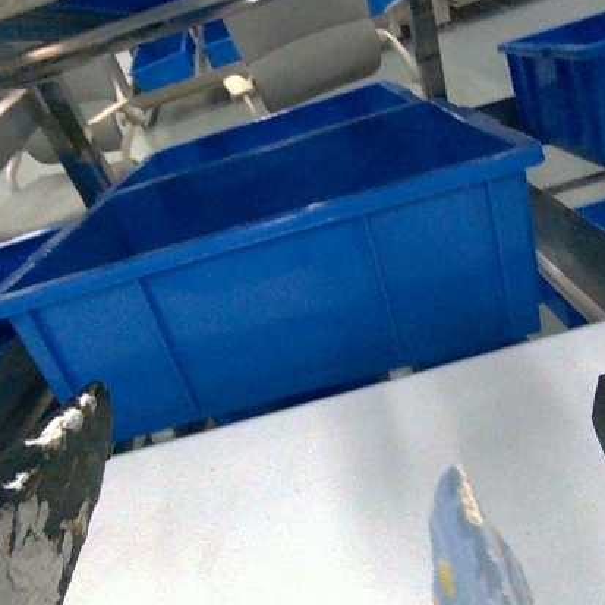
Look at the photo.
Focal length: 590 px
### Question for the scene: gripper goes 50 cm ahead in its facing direction — is the blue bin located at <349, 252> still beyond it? Answer yes or no.
no

